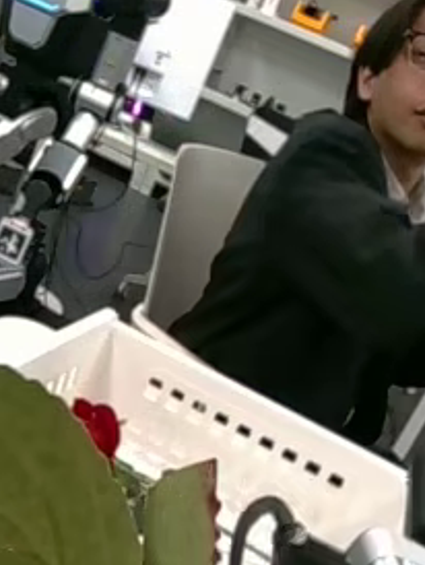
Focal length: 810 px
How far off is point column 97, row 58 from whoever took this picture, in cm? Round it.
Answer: approximately 208 cm
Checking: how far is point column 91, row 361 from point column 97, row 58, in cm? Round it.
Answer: approximately 145 cm
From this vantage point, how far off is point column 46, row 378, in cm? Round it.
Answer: approximately 69 cm
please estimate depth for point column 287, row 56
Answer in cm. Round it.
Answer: approximately 570 cm
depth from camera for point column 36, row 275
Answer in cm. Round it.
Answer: approximately 242 cm
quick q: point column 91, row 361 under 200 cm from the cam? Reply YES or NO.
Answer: YES
